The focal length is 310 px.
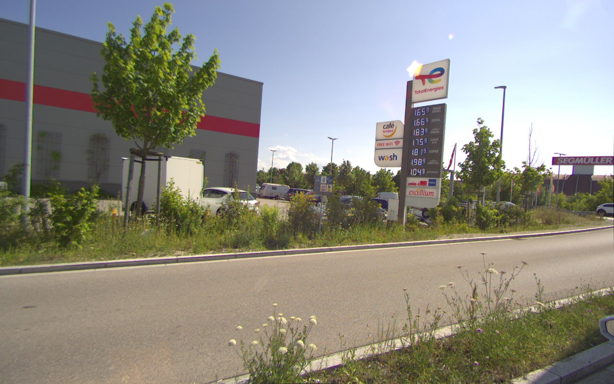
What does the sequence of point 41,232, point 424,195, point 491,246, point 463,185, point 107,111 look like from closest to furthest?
point 41,232, point 107,111, point 491,246, point 424,195, point 463,185

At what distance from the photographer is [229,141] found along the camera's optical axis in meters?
23.1

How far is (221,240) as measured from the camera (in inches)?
283

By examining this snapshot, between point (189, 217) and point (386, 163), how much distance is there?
27.4 ft

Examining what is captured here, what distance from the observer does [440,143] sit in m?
11.6

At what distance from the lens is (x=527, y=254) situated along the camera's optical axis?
7.69 metres

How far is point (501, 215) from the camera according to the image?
54.5 feet

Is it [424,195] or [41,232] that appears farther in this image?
[424,195]

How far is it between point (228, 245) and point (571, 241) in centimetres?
1061

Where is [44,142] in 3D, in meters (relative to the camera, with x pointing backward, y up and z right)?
(-17.94, 2.84, -15.07)

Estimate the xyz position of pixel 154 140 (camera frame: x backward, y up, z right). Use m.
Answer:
(-7.95, 1.30, -3.92)

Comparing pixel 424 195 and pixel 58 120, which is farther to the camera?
pixel 58 120

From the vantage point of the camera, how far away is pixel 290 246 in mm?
7181

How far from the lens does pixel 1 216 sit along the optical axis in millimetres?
5489

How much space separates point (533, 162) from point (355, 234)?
15.1 m

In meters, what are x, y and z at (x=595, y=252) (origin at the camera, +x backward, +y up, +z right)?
(-8.31, -1.46, 7.56)

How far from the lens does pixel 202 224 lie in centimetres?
831

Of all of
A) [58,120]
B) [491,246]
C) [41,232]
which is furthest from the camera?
[58,120]

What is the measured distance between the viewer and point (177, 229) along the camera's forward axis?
24.6 ft

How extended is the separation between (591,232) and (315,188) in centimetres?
1196

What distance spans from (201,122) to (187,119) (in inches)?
584

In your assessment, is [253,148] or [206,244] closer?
[206,244]

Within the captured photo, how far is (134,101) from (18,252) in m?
3.46
